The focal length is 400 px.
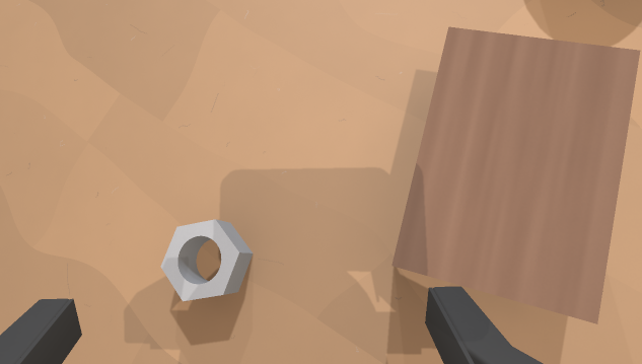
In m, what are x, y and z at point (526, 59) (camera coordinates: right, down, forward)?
(0.075, -0.045, 0.149)

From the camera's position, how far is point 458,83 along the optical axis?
0.151 metres

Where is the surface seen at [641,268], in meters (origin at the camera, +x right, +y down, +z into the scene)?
(0.145, 0.039, 0.190)

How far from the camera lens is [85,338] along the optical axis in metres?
0.232

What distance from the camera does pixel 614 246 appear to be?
0.634 ft

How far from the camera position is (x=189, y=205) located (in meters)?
0.236

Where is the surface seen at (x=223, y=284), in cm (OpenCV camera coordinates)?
(-4.9, 5.1, 20.2)

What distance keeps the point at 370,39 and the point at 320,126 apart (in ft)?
0.198

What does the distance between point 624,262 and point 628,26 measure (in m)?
0.119

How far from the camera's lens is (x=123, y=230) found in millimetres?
241

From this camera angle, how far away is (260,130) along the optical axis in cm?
23.7

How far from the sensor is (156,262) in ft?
0.765

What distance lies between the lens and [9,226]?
0.257m

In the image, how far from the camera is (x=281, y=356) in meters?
0.211

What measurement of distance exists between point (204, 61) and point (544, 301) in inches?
8.74
